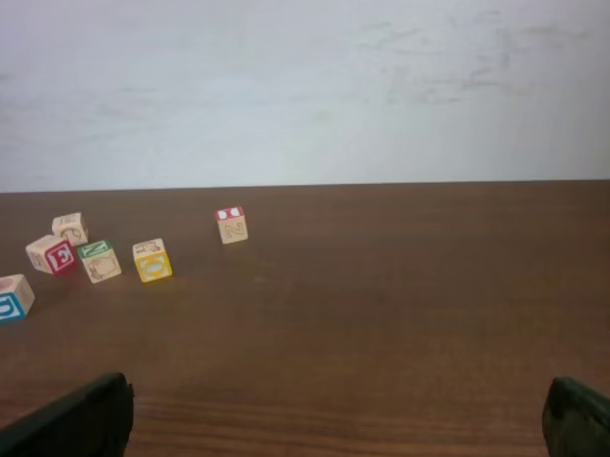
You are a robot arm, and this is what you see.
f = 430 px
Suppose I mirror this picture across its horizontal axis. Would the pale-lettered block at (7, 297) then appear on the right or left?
left
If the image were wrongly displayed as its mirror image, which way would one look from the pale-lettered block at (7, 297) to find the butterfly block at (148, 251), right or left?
left
